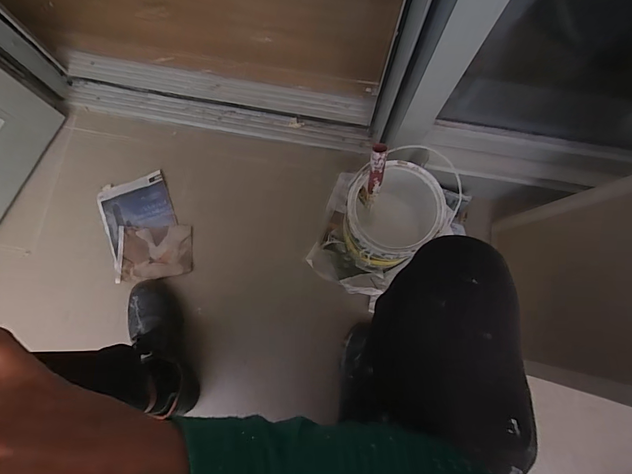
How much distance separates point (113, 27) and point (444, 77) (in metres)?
0.842

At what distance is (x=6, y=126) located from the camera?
787 millimetres

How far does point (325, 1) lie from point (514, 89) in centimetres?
51.3

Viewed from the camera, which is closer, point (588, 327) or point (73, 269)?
point (588, 327)

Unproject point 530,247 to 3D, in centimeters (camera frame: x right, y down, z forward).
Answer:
(42.8, 2.1, 74.3)

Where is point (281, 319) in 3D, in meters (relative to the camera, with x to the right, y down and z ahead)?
(-0.081, 0.192, 0.868)

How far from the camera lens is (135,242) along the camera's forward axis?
2.760 ft

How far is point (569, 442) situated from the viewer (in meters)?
0.717

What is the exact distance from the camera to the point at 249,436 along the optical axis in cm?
20.1

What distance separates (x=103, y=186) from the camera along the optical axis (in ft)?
2.864

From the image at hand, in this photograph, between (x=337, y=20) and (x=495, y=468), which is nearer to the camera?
(x=495, y=468)

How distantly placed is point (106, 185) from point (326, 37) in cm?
66.5

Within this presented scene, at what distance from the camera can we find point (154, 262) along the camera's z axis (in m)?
0.834

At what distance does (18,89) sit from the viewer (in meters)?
0.792

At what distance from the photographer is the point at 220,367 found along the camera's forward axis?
80.3 cm

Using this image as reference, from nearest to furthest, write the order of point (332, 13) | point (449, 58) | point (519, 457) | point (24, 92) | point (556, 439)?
point (519, 457)
point (449, 58)
point (556, 439)
point (24, 92)
point (332, 13)

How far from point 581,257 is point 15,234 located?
1144 mm

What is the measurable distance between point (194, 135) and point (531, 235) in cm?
76.0

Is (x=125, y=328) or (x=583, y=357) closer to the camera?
(x=583, y=357)

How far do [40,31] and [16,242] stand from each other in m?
0.506

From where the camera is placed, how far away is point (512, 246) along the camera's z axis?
797 mm

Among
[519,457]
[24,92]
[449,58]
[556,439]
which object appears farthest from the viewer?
[24,92]

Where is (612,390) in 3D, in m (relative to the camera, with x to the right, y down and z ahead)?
(0.409, 0.211, 0.515)
